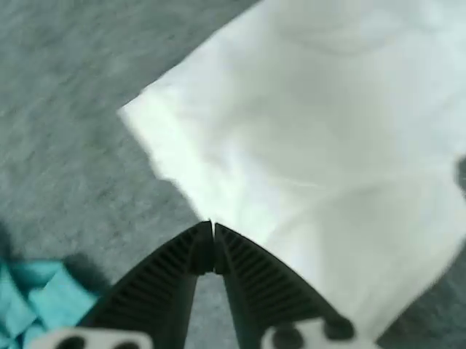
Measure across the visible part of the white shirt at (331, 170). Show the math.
Real size ≈ 19.0 cm
Edge pixels: (153, 170), (456, 170)
Size in the image = 456 - 153 = 303 px
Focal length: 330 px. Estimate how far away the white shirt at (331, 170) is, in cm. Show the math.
Distance from the camera = focal length × real size / size in the image = 330 × 19.0 / 303 = 20.7 cm
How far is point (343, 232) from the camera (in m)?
0.206
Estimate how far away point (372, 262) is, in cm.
20.6
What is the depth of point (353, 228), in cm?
20.6
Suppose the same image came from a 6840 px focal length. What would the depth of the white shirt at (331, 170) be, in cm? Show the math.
Distance from the camera = focal length × real size / size in the image = 6840 × 19.0 / 303 = 428.9 cm
